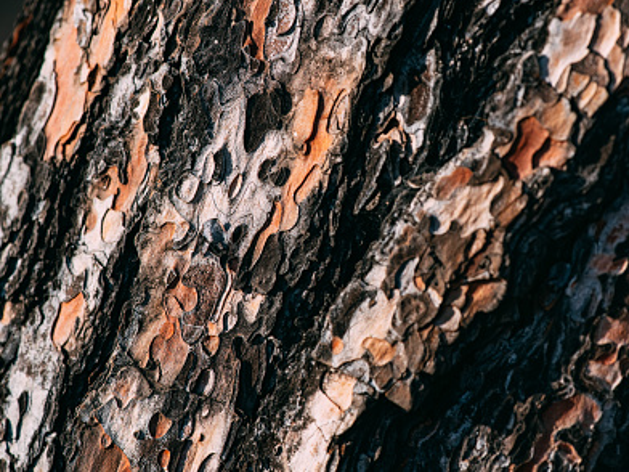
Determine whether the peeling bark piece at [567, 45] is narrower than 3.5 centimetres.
yep
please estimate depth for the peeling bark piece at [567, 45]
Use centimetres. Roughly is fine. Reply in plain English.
Somewhere near 55 centimetres.
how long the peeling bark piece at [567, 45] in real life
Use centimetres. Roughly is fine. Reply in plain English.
About 4 centimetres, I think.
